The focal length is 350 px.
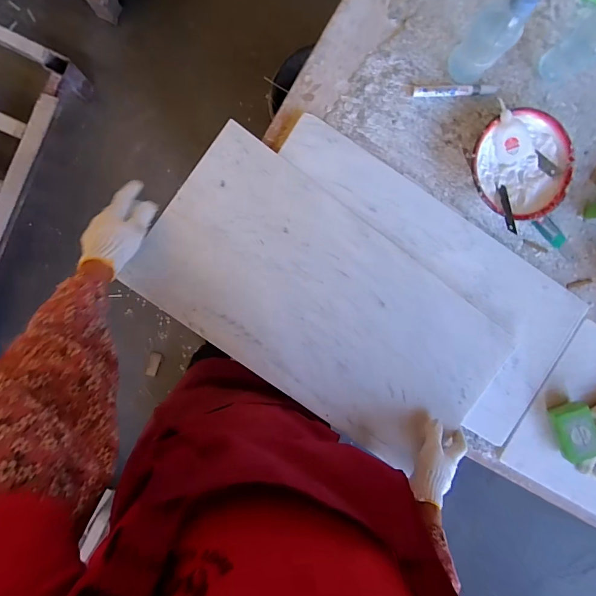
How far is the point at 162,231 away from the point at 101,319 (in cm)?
18.0

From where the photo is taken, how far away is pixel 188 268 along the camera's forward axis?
0.555 meters

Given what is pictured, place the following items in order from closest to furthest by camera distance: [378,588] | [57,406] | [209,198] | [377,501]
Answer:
[378,588] → [377,501] → [57,406] → [209,198]

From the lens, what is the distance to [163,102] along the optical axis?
50.35 inches

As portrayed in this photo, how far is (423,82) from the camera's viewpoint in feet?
1.933

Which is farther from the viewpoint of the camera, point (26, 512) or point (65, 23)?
point (65, 23)

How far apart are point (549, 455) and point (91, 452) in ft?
2.494

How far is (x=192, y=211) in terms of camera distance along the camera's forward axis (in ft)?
1.792

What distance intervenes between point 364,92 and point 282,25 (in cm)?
107.1

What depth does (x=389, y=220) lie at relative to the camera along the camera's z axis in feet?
1.918

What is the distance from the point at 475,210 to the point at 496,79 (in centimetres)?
23.0

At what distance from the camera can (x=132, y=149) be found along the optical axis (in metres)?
1.314

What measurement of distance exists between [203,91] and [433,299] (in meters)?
1.231

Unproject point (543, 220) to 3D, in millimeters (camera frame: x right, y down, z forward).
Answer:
(444, -141, 621)

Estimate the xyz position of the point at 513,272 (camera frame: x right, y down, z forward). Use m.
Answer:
(0.382, -0.045, 0.608)

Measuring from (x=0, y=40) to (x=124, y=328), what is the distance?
1042mm

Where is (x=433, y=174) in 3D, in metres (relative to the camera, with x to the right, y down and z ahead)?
(0.236, -0.215, 0.598)

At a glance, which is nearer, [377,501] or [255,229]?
[377,501]

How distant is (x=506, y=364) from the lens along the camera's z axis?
62.5cm

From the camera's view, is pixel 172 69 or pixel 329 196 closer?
pixel 329 196

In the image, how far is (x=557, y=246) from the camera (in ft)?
2.059

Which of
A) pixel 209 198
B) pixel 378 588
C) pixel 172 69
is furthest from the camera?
pixel 172 69

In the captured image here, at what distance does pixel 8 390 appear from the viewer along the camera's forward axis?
318 mm
